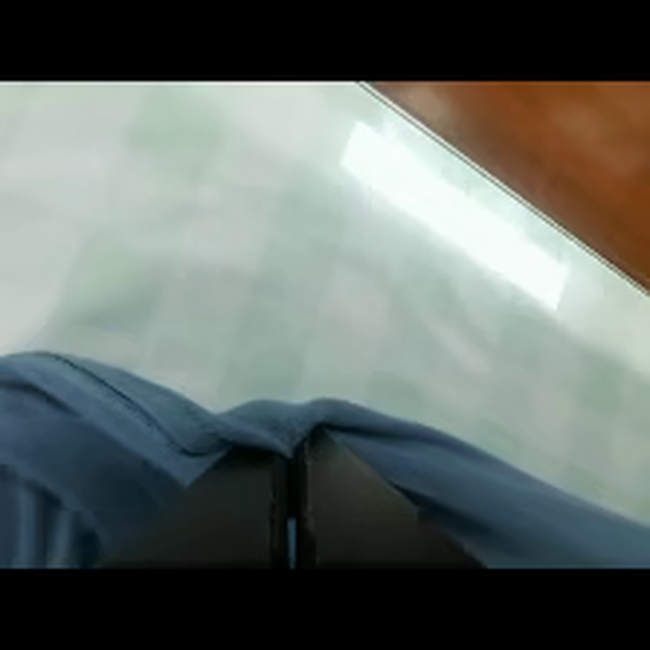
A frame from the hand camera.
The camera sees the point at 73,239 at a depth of 28 centimetres.
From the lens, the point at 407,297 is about 37 centimetres away.
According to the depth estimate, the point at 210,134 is 32 centimetres from the camera.
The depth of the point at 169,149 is 31 centimetres.
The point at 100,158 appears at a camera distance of 29 centimetres.
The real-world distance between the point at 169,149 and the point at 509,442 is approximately 24 centimetres.
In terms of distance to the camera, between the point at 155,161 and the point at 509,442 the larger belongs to the point at 509,442.
